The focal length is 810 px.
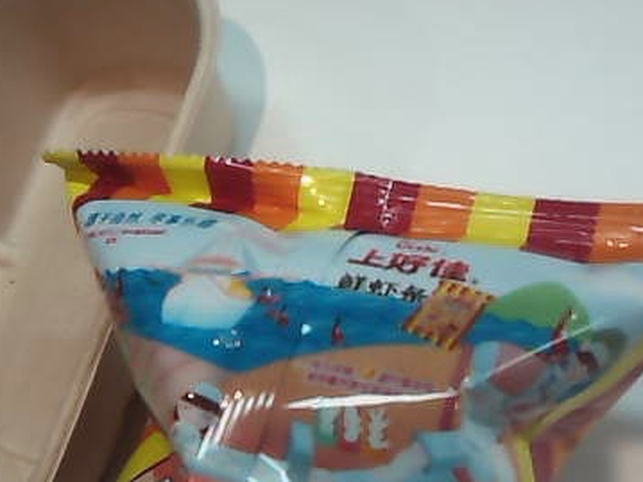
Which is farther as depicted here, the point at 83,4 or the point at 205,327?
the point at 83,4

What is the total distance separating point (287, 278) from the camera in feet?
0.472

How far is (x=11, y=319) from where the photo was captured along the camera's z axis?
27.4cm

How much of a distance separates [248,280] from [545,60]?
13.3cm

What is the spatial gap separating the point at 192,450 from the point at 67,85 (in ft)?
0.667

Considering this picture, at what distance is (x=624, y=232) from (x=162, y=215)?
89 millimetres

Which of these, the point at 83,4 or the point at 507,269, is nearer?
the point at 507,269

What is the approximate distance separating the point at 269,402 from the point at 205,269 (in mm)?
33

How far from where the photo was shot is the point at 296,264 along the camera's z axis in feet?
0.481

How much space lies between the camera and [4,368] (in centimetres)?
26.8

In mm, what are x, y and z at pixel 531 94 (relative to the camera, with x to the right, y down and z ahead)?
(58, -40, 238)

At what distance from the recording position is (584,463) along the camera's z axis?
19.9 cm

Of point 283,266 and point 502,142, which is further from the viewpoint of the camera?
point 502,142

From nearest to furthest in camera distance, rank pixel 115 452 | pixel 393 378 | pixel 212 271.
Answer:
1. pixel 393 378
2. pixel 212 271
3. pixel 115 452

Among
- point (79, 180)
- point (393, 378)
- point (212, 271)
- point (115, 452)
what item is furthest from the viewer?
point (115, 452)

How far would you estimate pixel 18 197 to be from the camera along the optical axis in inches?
11.41

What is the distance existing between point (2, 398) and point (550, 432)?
18.9 cm

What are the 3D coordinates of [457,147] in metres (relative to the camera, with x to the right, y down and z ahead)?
(0.038, -0.026, 0.240)

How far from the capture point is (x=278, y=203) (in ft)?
0.572

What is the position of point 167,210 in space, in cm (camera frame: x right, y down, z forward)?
(-3.3, -0.7, 17.2)

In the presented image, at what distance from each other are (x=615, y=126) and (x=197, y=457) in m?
0.152

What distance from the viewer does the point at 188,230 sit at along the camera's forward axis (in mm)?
164

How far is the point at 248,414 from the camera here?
0.129m
